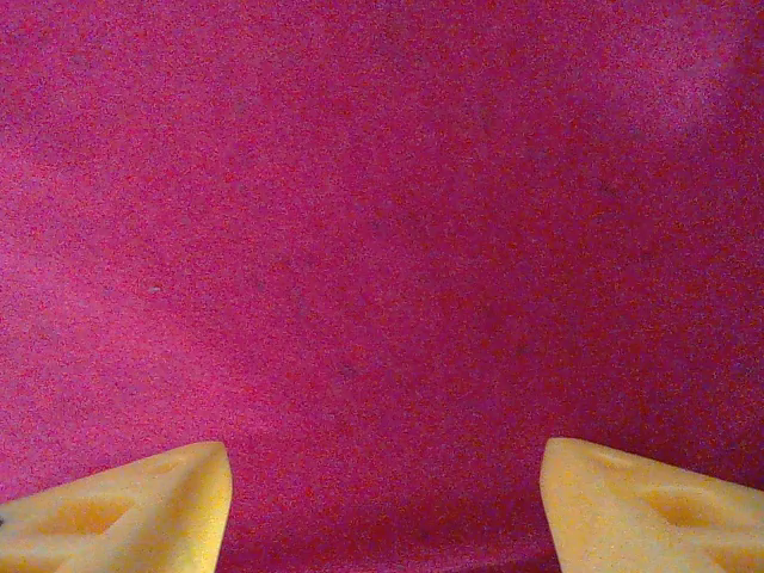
In the end effector's frame, what displacement reaches the red cloth at [382, 239] in centimeters? A rough figure will do. Tell me briefly. Answer: Roughly 0 centimetres left, 4 centimetres up and 3 centimetres forward.
